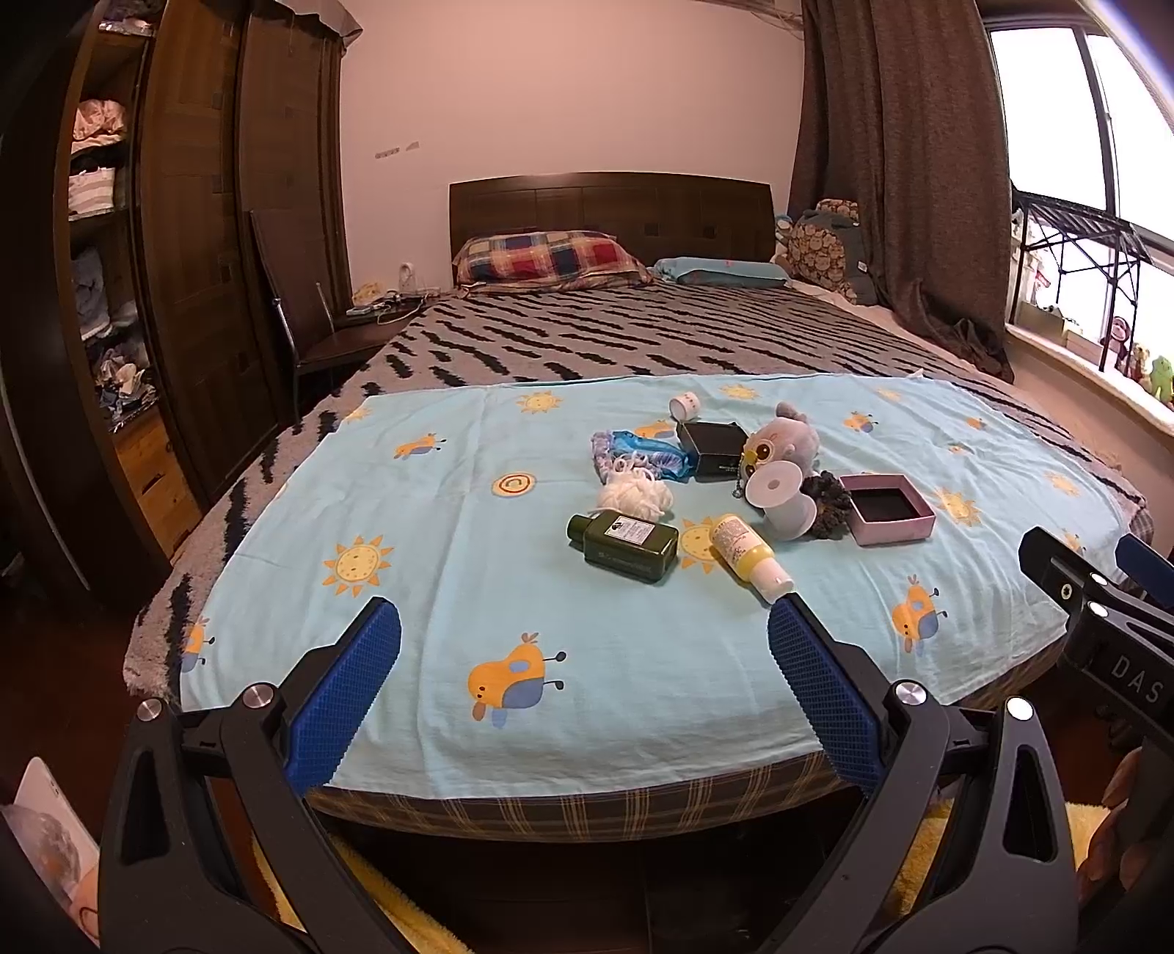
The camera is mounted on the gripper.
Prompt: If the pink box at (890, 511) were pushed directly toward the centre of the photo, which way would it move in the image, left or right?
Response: left

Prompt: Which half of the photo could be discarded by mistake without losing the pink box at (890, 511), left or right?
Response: left

